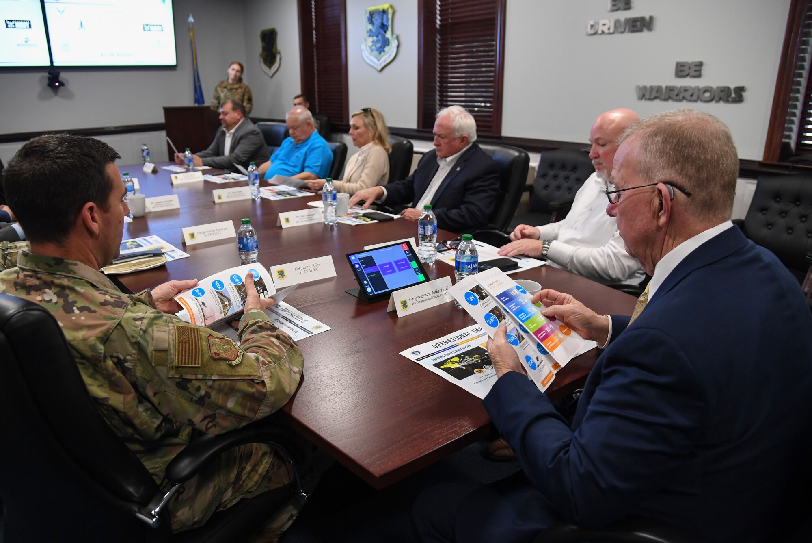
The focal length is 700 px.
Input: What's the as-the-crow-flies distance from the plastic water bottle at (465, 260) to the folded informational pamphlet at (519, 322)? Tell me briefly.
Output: 48.2 centimetres
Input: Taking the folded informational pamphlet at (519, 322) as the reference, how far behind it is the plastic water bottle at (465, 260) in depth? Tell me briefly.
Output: Around 46.2 centimetres deeper.
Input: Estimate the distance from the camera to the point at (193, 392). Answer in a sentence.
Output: That's 108.9 centimetres.
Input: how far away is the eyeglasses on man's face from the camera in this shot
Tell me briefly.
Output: Somewhere near 113.8 centimetres.
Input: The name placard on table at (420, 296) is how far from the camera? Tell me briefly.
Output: Depth: 158.0 centimetres.
